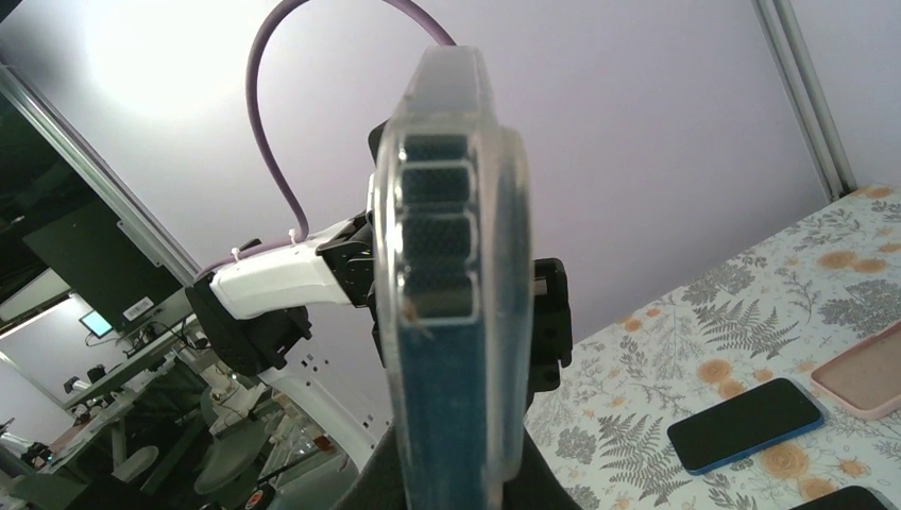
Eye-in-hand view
The blue-edged phone length, in cm?
=> about 15 cm
I want to know how far the pink case is from the camera. Measure in cm.
=> about 47 cm
